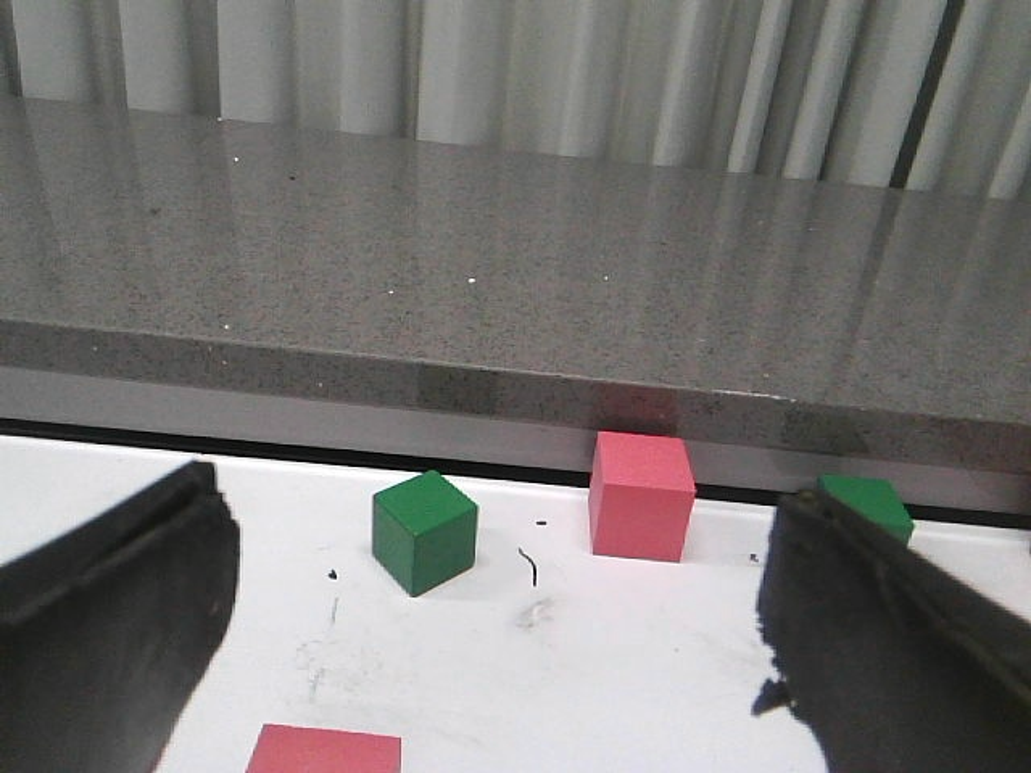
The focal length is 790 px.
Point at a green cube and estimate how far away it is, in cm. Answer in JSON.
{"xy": [424, 533], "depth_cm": 46.4}
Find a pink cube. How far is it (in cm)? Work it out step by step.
Location: (641, 493)
Opposite edges: (636, 557), (647, 435)
Apparent span = √((647 − 636)² + (557 − 435)²) = 122 px
Actual span ≈ 8.2 cm
Distance from the camera = focal length × actual span / apparent span = 790 × 8.2 / 122 = 53.1 cm
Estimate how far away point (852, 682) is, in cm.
8.5
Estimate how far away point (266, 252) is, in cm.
69.4
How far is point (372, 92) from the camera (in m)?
1.077
